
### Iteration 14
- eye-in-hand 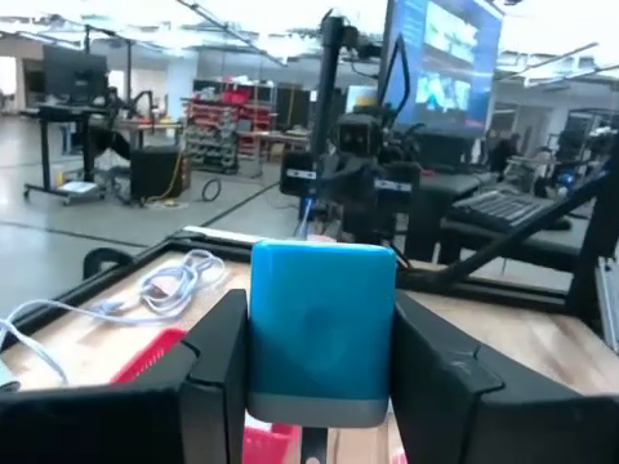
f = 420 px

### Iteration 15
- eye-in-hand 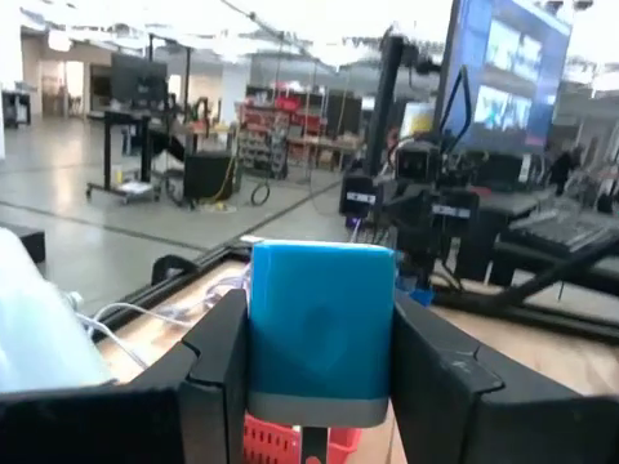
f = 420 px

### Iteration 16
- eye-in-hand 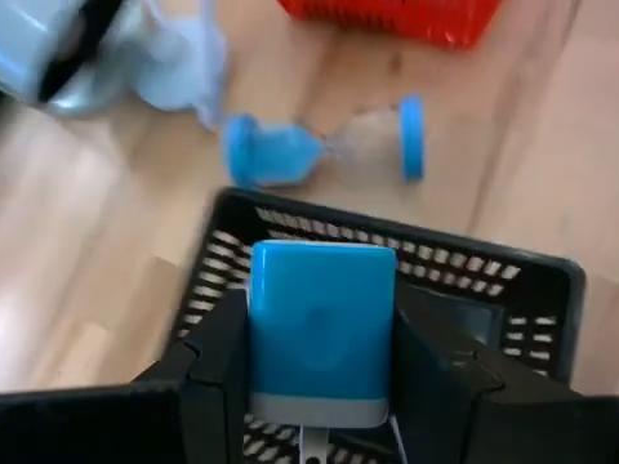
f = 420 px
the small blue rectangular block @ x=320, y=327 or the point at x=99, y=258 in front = The small blue rectangular block @ x=320, y=327.
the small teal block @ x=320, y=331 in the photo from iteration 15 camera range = 8.5 cm.
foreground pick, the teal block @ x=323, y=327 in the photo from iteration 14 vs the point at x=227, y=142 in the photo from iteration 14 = The teal block @ x=323, y=327 in the photo from iteration 14.
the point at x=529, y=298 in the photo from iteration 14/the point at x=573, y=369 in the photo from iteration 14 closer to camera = The point at x=573, y=369 in the photo from iteration 14.
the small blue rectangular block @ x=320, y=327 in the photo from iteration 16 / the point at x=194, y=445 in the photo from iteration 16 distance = 3.4 cm.
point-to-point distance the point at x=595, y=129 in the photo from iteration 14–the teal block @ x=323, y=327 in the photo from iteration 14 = 529.8 cm.
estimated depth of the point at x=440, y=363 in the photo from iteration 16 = 7.4 cm.
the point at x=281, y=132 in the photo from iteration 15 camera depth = 531.8 cm.
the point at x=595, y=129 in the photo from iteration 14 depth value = 438.6 cm.
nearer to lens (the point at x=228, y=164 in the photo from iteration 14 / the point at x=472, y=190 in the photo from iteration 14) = The point at x=472, y=190 in the photo from iteration 14.
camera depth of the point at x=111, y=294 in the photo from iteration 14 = 57.2 cm.
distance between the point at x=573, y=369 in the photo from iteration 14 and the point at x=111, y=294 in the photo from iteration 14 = 61.9 cm.
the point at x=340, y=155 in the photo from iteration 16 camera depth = 24.6 cm.
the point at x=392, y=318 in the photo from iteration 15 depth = 9.2 cm.
